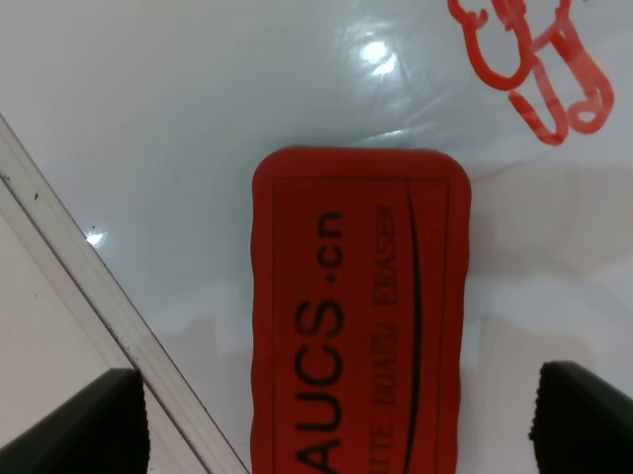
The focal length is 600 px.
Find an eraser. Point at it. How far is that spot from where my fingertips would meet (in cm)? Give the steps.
Where the fingertips would meet: at (338, 386), depth ≈ 12.4 cm
Eraser: at (360, 307), depth ≈ 15.9 cm
Forward = object depth - fingertip depth = 15.9 - 12.4 = 3.5 cm
Right of the fingertips ≈ 0.7 cm
Down from the fingertips ≈ -1.2 cm
Total distance = sqrt(forward^2 + right^2 + down^2) = sqrt(3.5^2 + 0.7^2 + (-1.2)^2) = 3.8 cm
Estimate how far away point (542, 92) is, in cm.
16.8
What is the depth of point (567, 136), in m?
0.170
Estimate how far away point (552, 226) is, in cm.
17.5
